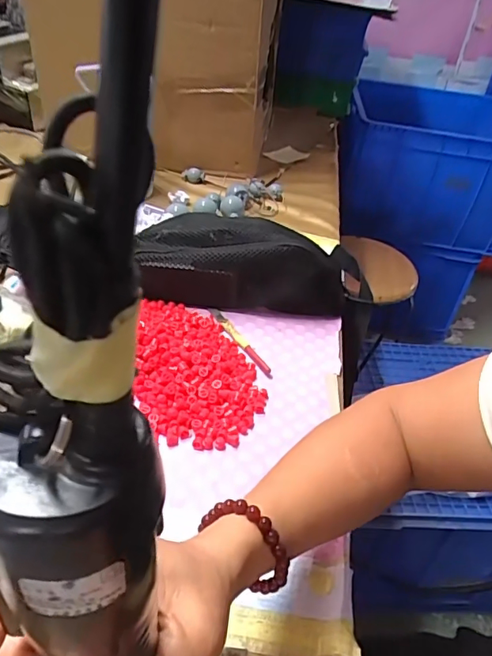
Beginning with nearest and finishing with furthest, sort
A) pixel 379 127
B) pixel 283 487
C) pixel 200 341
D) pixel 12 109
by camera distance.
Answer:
pixel 283 487 → pixel 200 341 → pixel 12 109 → pixel 379 127

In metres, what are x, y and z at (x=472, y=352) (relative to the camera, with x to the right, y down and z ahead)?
(0.593, 0.063, 1.299)

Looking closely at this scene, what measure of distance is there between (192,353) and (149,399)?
6.7 centimetres

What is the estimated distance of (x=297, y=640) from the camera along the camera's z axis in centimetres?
32.9

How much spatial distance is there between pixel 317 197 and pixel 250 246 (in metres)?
0.389

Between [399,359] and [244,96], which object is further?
[399,359]

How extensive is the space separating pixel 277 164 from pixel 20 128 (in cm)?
57.8

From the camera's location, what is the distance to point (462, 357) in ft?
4.158

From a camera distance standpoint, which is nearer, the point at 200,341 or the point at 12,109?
the point at 200,341

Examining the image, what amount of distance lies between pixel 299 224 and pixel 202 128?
0.897 ft

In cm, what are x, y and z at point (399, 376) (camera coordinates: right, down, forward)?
(36.8, 11.6, 118.9)

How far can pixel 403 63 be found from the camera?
2.448 meters

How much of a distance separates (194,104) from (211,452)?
2.246 feet

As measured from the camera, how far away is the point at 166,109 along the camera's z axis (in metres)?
0.895

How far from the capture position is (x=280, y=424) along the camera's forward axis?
472mm

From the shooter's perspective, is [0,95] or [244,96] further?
[0,95]

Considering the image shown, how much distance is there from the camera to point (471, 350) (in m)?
1.295

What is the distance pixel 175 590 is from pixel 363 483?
0.159 m

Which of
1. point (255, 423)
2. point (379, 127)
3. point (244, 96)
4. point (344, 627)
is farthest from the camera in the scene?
point (379, 127)

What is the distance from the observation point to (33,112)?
107.9 cm

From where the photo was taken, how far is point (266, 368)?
525 millimetres

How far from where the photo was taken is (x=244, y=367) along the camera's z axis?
0.518 m

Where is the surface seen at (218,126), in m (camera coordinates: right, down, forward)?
(-0.050, -0.374, 0.918)
